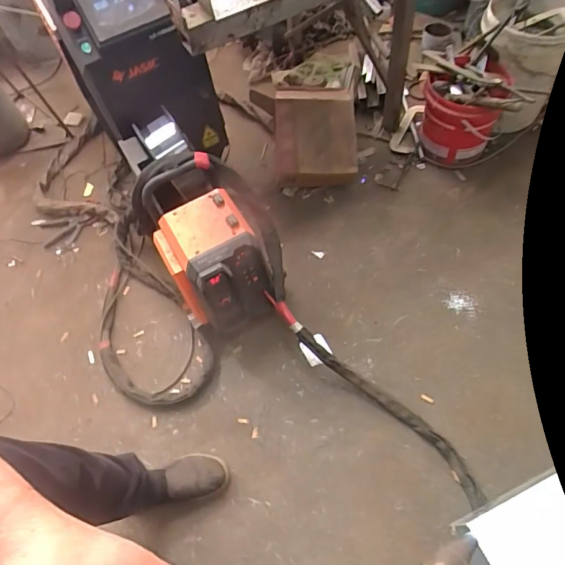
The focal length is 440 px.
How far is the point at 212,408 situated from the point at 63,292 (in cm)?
71.5

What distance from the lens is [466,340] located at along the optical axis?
4.350 feet

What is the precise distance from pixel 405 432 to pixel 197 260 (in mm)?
710

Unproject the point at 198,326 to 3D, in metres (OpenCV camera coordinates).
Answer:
(-0.256, 0.135, 1.341)

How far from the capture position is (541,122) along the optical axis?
6.165 feet

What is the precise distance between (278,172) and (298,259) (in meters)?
0.370

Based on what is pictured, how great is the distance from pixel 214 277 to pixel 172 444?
1.594 ft

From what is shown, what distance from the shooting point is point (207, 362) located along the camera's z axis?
4.356ft

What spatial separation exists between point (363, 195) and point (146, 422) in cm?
109.9

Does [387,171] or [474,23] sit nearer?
[387,171]

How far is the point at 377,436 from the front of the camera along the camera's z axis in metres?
1.183

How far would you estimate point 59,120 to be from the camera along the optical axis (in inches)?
81.88

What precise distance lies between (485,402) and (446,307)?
1.035ft

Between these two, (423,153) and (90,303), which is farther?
(423,153)

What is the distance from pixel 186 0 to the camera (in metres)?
0.904

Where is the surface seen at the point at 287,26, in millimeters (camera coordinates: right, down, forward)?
(21, -1174, 2019)

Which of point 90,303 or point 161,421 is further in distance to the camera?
point 90,303

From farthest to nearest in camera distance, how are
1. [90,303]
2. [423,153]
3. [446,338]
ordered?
[423,153]
[90,303]
[446,338]

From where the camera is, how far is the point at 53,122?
2.074 metres

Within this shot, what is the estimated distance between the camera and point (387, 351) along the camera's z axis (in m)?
1.325

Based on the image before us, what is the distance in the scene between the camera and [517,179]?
5.598 feet

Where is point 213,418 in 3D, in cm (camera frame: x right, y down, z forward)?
(-19.6, 38.5, 124.4)

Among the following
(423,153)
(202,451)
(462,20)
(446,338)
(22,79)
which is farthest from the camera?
(462,20)
